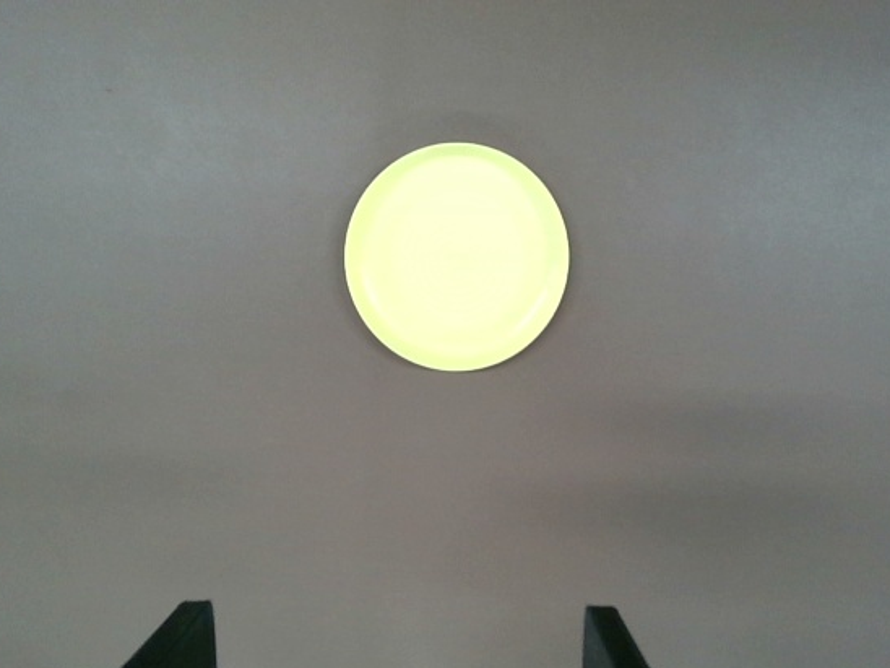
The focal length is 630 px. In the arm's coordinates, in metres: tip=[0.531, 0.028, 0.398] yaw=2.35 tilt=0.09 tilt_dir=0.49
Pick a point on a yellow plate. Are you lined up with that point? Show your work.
Yellow plate: pixel (455, 236)
Going straight down, the gripper lands at: (441, 371)
Gap right in the picture ~ 0.012 m
Gap up in the picture ~ 0.115 m
Picture right, in the arm's axes = (cos(yaw), sin(yaw)) = (cos(2.35), sin(2.35)) = (-0.703, 0.711)
Picture up, in the arm's axes = (-sin(yaw), cos(yaw)) = (-0.711, -0.703)
Move = gap right * picture right + gap up * picture up = 0.012 * (-0.703, 0.711) + 0.115 * (-0.711, -0.703) = (-0.090, -0.072) m
Target = tip + move = (0.531, 0.028) + (-0.090, -0.072) = (0.441, -0.044) m
Length of the move = sqrt((-0.090)**2 + (-0.072)**2) = 0.115 m
Lined up (within 0.02 m)? 0.115 >= 0.02, so no
